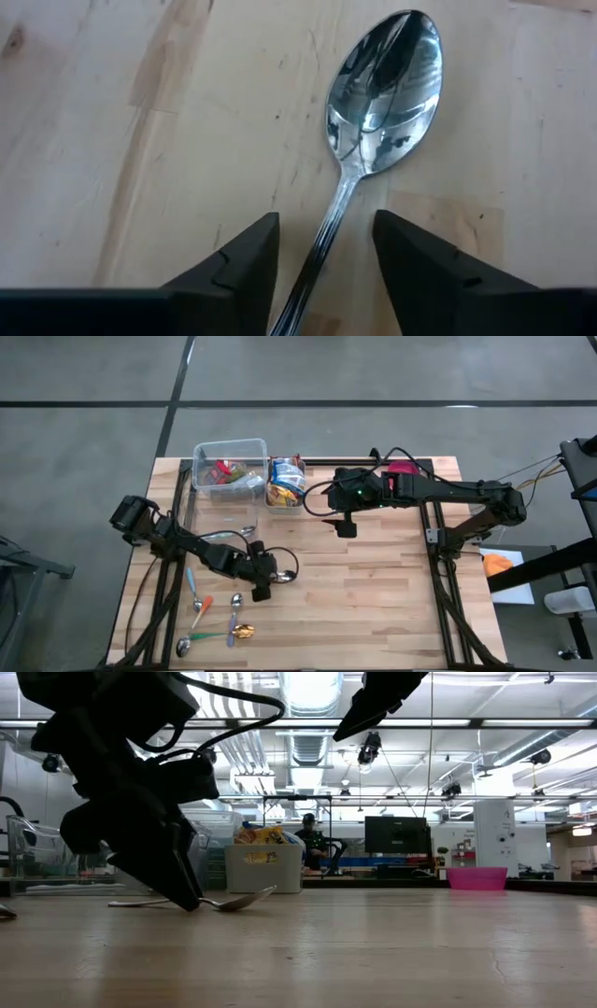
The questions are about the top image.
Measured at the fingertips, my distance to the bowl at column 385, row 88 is 52 millimetres.
